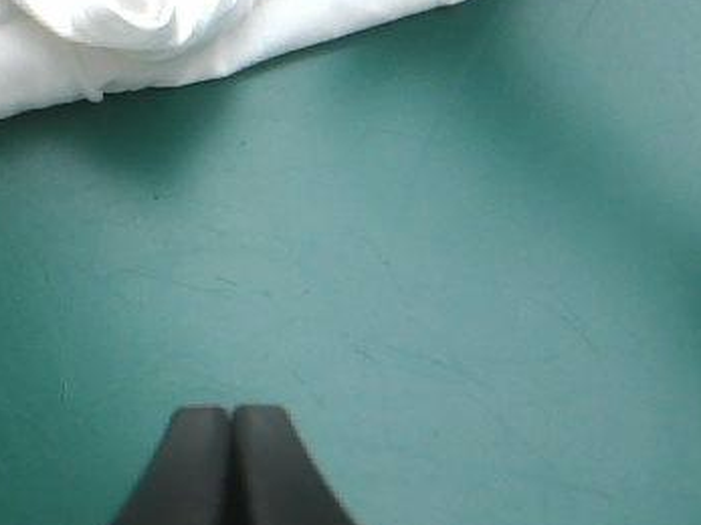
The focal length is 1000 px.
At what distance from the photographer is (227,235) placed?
388mm

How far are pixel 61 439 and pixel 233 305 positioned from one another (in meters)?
0.08

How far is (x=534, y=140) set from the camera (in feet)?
1.36

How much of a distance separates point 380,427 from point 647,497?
0.10 meters

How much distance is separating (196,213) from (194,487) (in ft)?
0.98

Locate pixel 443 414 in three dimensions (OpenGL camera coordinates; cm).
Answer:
(3.4, -5.6, -38.1)

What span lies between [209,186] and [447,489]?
0.14m

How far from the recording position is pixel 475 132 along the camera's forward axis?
1.354 feet

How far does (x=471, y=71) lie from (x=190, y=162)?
123 millimetres

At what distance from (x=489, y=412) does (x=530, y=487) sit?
2.9cm

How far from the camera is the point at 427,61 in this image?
41.8cm

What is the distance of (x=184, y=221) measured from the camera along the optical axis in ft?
1.27

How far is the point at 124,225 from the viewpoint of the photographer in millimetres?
383

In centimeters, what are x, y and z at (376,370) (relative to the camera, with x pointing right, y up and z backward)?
(0.9, -4.1, -38.2)

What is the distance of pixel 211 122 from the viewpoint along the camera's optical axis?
0.40 m

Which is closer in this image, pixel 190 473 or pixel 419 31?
pixel 190 473

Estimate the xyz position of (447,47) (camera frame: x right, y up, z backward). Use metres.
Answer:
(0.040, 0.090, -0.421)

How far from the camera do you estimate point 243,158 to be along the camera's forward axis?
1.302 ft

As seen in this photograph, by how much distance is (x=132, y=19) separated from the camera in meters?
0.34

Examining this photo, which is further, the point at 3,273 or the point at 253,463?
the point at 3,273

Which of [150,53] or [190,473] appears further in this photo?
[150,53]
